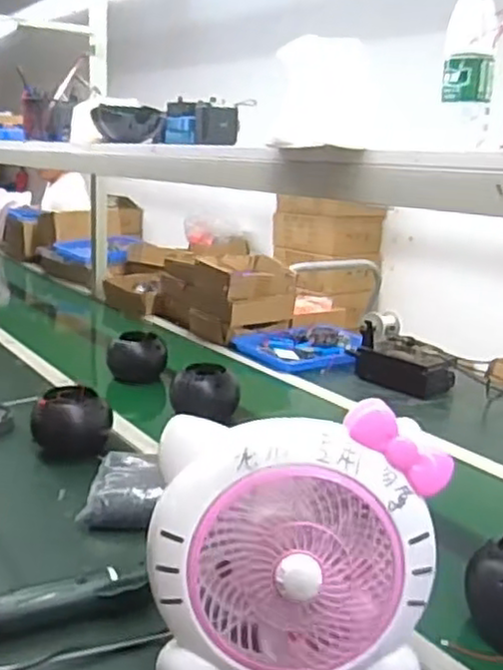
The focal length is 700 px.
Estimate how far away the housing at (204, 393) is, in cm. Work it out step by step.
Endpoints: (168, 393), (240, 393)
Physical span ≈ 13.2 cm
Span in pixels = 240 - 168 = 72 px
Depth = focal length · physical span / span in pixels = 700 · 13.2 / 72 = 128.3 cm
